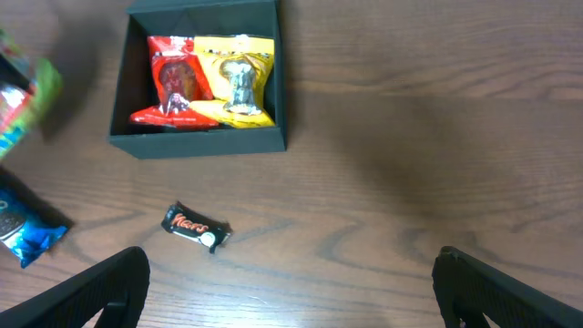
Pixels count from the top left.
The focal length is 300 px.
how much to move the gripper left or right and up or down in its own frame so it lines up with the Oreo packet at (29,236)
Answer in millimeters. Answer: 308 millimeters to the left; 152 millimeters down
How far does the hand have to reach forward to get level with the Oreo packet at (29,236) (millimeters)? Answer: 205 millimeters
